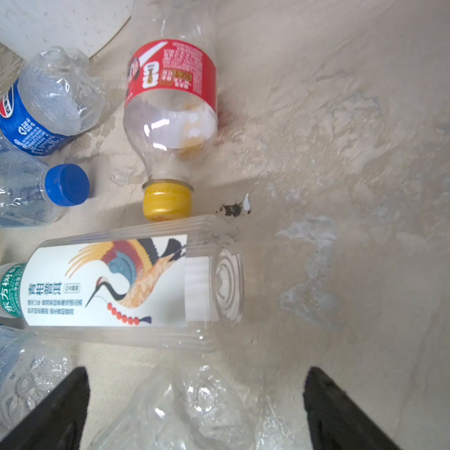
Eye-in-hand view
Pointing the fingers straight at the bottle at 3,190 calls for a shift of 0.152 metres left and 0.021 metres up.
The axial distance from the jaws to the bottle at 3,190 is 0.148 metres.
